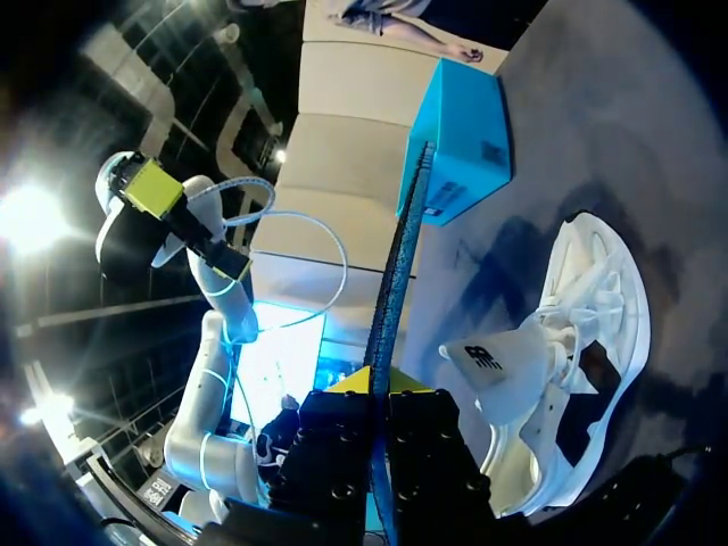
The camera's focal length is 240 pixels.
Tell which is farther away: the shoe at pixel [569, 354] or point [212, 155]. That would be point [212, 155].
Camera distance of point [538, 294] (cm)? Roughly 26.0 cm from the viewpoint.
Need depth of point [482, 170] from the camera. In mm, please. Looks like 341 mm.
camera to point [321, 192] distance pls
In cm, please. Maybe 194.3 cm.
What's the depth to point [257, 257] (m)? Estimated at 1.739 m.
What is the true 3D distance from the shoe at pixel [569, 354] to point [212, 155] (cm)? Somewhere around 533.8 cm.
